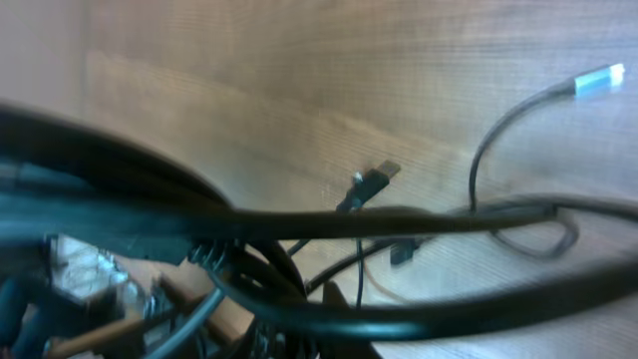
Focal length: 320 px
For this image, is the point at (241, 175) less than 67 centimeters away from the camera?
Yes.
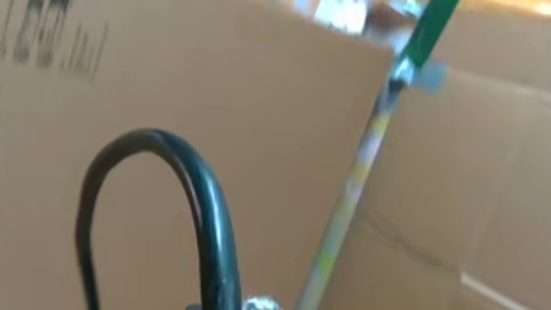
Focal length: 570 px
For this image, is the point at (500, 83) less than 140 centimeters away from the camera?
Yes.
